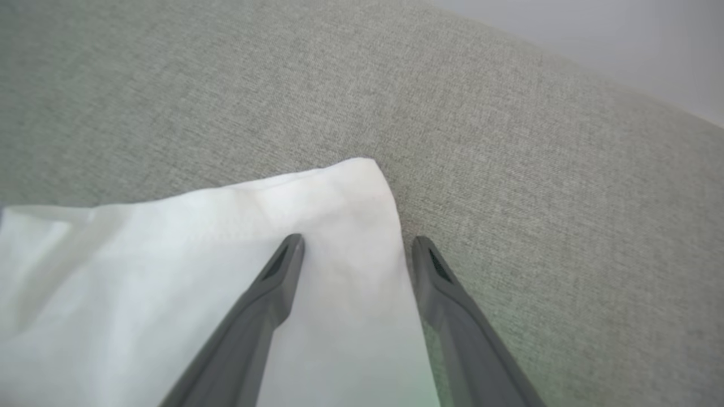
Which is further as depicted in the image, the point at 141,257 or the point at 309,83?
the point at 309,83

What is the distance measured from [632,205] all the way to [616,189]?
0.010 meters

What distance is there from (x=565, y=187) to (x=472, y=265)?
0.063 metres

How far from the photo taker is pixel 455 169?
0.418 ft

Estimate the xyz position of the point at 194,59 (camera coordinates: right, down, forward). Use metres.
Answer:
(-0.087, -0.075, 0.139)

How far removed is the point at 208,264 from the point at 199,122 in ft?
0.224

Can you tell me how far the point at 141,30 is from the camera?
14.5cm

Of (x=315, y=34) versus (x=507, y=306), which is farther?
(x=315, y=34)

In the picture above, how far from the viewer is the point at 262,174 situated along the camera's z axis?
12.3cm

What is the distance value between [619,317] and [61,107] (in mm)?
274

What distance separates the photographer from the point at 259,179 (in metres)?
0.121

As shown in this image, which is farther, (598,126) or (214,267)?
(598,126)

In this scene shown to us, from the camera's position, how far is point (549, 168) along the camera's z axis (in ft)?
0.433

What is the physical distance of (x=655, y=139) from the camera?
0.479ft

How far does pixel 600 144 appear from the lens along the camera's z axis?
0.141 m

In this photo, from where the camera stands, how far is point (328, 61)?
14.2 cm

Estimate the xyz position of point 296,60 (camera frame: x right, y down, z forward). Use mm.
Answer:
(-34, -74, 141)
